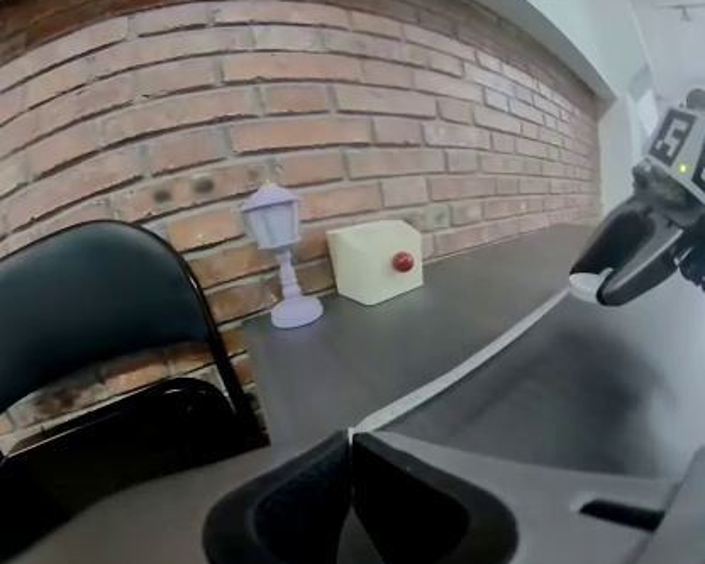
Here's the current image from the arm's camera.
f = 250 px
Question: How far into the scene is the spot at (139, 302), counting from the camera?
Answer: roughly 27.8 cm

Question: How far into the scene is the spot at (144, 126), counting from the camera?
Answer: roughly 27.6 cm

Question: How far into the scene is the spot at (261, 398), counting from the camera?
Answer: roughly 20.1 cm

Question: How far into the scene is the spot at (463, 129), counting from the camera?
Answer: roughly 53.9 cm

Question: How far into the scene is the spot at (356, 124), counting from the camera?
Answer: roughly 42.3 cm

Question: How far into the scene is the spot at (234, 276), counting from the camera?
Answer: roughly 37.3 cm

